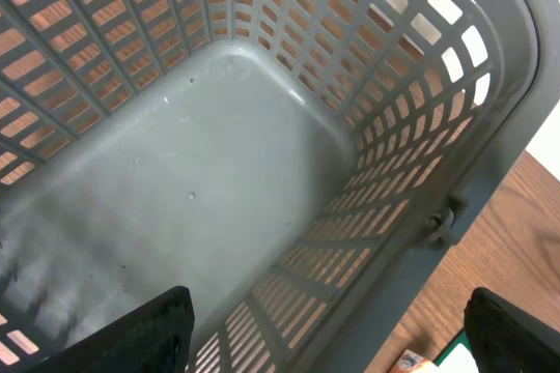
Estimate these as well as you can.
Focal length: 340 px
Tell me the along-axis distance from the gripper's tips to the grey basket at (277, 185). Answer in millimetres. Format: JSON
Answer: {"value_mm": 278}
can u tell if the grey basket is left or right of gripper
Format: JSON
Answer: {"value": "left"}
